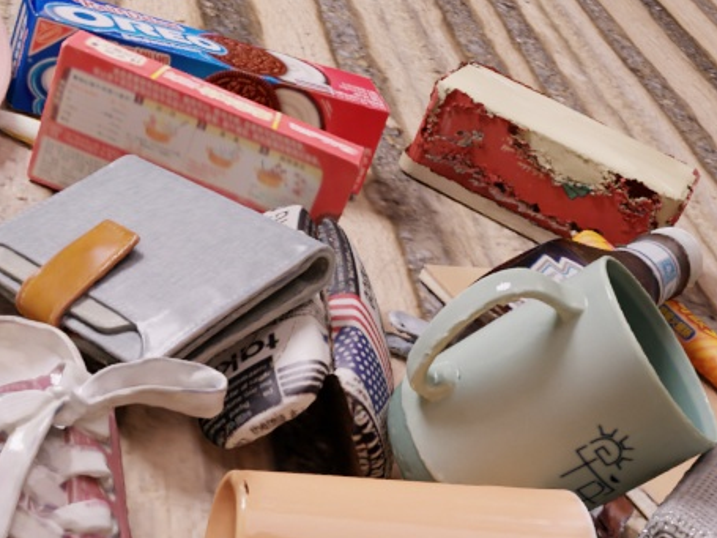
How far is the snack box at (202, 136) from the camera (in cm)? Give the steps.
Edges: (45, 102), (348, 203)
Real span: about 15.6 cm
Span in the image = sqrt((348 - 45)^2 + (203 - 102)^2) = 319 px
Focal length: about 1450 px
Distance = focal length * real span / span in the image = 1450 * 15.6 / 319 = 70.9 cm
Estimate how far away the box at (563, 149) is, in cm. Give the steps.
Edges: (427, 102), (676, 223)
Real span: about 17.0 cm
Span in the image = sqrt((676 - 427)^2 + (223 - 102)^2) = 277 px
Distance = focal length * real span / span in the image = 1450 * 17.0 / 277 = 89.0 cm
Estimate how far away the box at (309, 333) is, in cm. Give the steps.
Edges: (340, 229), (340, 461)
Real span: about 10.2 cm
Span in the image = 461 - 229 = 232 px
Distance = focal length * real span / span in the image = 1450 * 10.2 / 232 = 63.7 cm
